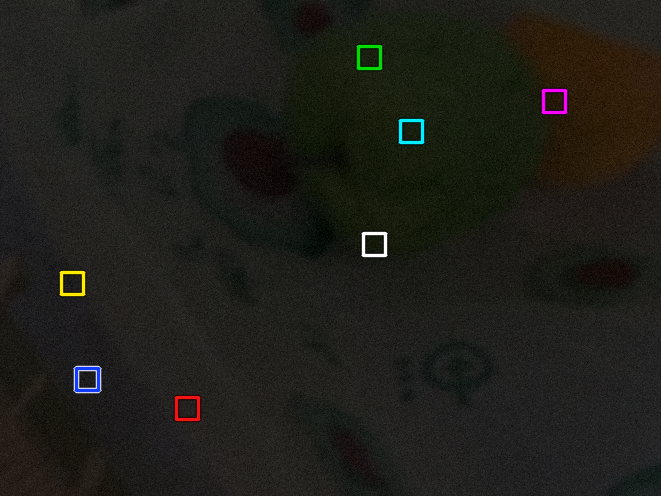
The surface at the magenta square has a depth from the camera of 292 mm.
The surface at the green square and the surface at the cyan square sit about 26 mm from each other.
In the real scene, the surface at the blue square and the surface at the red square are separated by 29 mm, point to point.
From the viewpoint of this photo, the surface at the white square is 273 mm away.
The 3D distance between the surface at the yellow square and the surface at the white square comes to 85 mm.
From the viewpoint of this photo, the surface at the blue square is 248 mm away.
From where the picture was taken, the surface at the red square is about 240 mm away.
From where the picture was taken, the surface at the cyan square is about 256 mm away.
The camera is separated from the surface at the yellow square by 263 mm.
